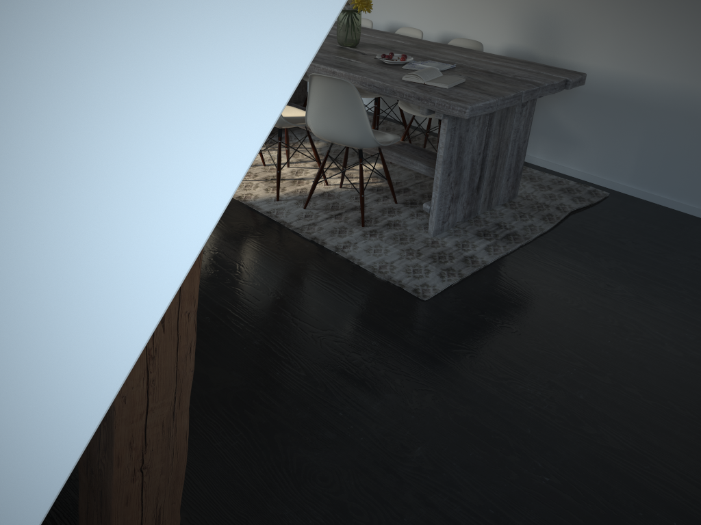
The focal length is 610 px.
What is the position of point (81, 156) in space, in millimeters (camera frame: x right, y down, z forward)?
(-106, -42, 240)

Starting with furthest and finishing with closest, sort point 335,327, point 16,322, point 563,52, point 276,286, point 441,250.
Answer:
point 563,52
point 441,250
point 276,286
point 335,327
point 16,322

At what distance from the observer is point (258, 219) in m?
3.33

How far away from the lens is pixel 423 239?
10.5 feet

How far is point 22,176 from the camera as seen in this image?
0.74ft

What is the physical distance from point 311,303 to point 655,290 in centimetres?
163

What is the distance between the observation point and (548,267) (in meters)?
3.02

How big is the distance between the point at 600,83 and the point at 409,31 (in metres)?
1.37

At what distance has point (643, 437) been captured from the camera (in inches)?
80.2

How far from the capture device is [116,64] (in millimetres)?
236

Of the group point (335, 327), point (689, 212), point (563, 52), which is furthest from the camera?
point (563, 52)

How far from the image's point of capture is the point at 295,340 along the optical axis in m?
2.41

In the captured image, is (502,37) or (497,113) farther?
(502,37)

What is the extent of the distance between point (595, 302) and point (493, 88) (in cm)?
112

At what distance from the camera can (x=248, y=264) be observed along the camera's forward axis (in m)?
2.90

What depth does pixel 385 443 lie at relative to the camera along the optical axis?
1.96 metres

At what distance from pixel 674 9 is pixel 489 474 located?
292 centimetres

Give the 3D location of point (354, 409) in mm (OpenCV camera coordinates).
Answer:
(13, 507, 2085)

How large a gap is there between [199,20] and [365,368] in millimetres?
2087

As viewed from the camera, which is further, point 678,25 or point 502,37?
point 502,37

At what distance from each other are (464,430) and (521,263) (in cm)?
126

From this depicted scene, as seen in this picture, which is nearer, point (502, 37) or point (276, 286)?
point (276, 286)

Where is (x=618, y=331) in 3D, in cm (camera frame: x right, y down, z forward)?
(113, 29, 257)
